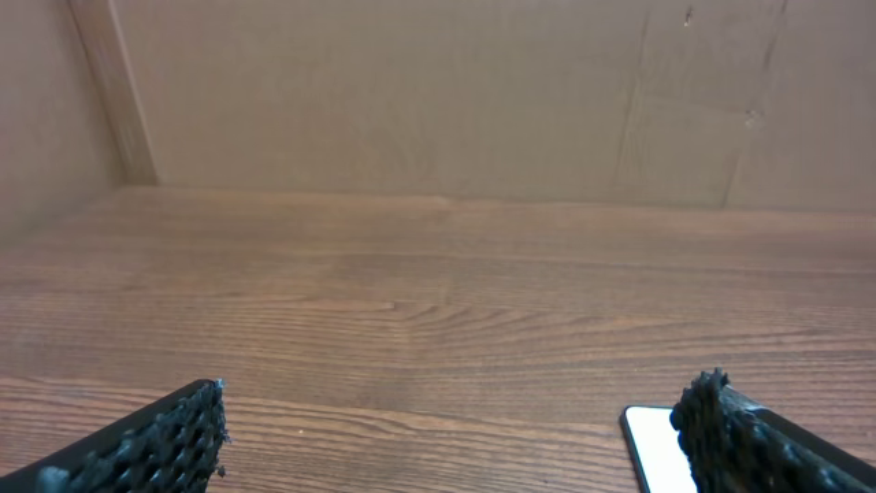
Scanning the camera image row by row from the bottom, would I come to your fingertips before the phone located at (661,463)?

no

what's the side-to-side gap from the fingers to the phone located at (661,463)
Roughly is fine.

right 4 cm

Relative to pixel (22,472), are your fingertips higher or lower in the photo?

higher

